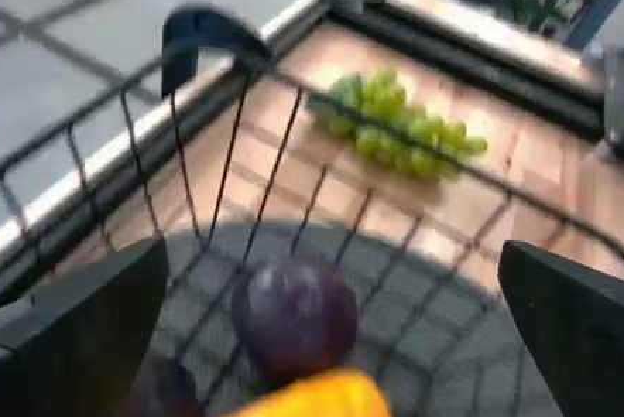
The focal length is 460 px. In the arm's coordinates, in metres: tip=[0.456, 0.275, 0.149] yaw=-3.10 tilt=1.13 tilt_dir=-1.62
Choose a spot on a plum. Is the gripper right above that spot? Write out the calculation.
Plum: pixel (294, 313)
Where the gripper would land: (288, 389)
Error right in the picture ≈ 0.003 m
Error up in the picture ≈ 0.036 m
Picture right, in the arm's axes = (cos(yaw), sin(yaw)) = (cos(-3.10), sin(-3.10)) = (-0.999, -0.042)
Picture up, in the arm's axes = (-sin(yaw), cos(yaw)) = (0.042, -0.999)
Move = error right × picture right + error up × picture up = 0.003 × (-0.999, -0.042) + 0.036 × (0.042, -0.999) = (-0.001, -0.036) m
Target = tip + move = (0.456, 0.275) + (-0.001, -0.036) = (0.455, 0.239) m
Length of the move = √((-0.001)² + (-0.036)²) = 0.036 m
Lined up (within 0.02 m)? 0.036 ≥ 0.02, so no
